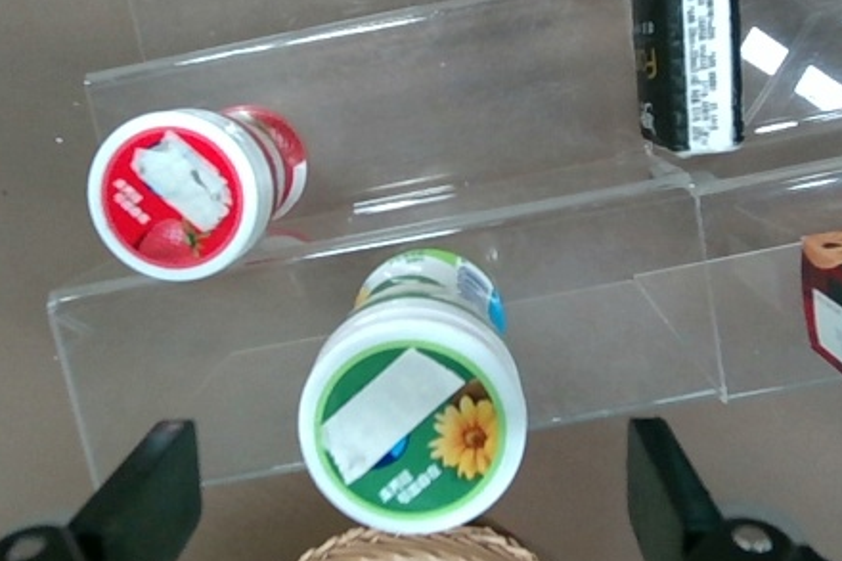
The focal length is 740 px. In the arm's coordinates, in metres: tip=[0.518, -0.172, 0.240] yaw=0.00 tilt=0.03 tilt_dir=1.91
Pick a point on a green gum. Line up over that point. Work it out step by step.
Green gum: pixel (412, 410)
Spot straight below the gripper: (421, 393)
Offset right in the picture: about -0.003 m
Offset up in the picture: about -0.004 m
Picture right, in the arm's axes = (cos(yaw), sin(yaw)) = (cos(0.00), sin(0.00)) = (1.000, 0.000)
Picture up, in the arm's axes = (-sin(yaw), cos(yaw)) = (0.000, 1.000)
Move = offset right * picture right + offset up * picture up = -0.003 * (1.000, 0.000) + (-0.004) * (0.000, 1.000) = (-0.003, -0.004) m
Target = tip + move = (0.518, -0.172) + (-0.003, -0.004) = (0.515, -0.176) m
Distance to move = sqrt((-0.003)^2 + (-0.004)^2) = 0.005 m
Lined up to begin with (within 0.02 m)? 0.005 < 0.02, so yes
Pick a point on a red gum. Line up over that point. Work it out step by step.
Red gum: pixel (192, 188)
Spot straight below the gripper: (421, 393)
Offset right in the picture: about -0.075 m
Offset up in the picture: about 0.043 m
Picture right, in the arm's axes = (cos(yaw), sin(yaw)) = (cos(0.00), sin(0.00)) = (1.000, 0.000)
Picture up, in the arm's axes = (-sin(yaw), cos(yaw)) = (0.000, 1.000)
Move = offset right * picture right + offset up * picture up = -0.075 * (1.000, 0.000) + 0.043 * (0.000, 1.000) = (-0.075, 0.043) m
Target = tip + move = (0.518, -0.172) + (-0.075, 0.043) = (0.443, -0.129) m
Distance to move = sqrt((-0.075)^2 + 0.043^2) = 0.086 m
Lined up to begin with (within 0.02 m)? 0.086 >= 0.02, so no
